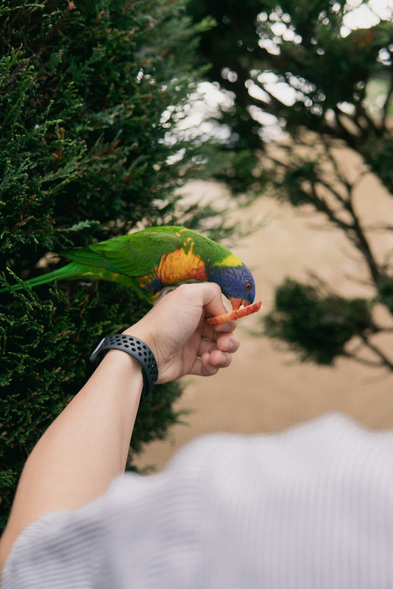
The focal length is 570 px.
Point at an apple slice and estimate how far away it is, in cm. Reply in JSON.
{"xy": [235, 314], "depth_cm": 65.8}
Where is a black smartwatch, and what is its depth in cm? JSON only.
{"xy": [131, 350], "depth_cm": 54.4}
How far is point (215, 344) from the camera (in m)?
0.726
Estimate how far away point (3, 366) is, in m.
0.661
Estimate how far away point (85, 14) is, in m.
0.712
